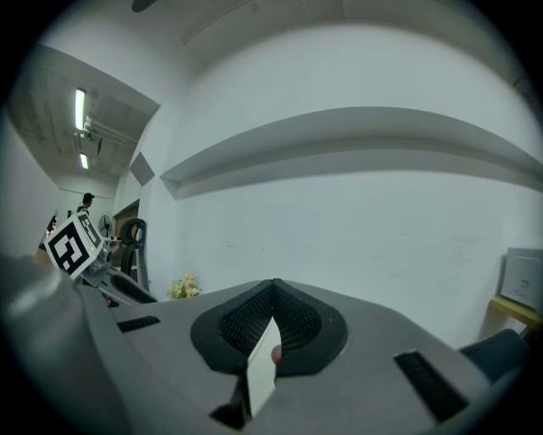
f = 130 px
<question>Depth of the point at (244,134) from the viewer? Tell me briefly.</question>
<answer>Maybe 42.5 cm.</answer>
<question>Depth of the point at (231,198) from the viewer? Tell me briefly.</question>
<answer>Maybe 60.1 cm.</answer>
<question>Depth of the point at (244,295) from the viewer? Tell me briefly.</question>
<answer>Maybe 8.3 cm.</answer>
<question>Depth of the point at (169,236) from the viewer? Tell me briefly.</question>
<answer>Maybe 76.6 cm.</answer>
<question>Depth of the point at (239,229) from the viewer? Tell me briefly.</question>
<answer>Maybe 56.2 cm.</answer>
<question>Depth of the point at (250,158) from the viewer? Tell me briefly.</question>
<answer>Maybe 57.9 cm.</answer>
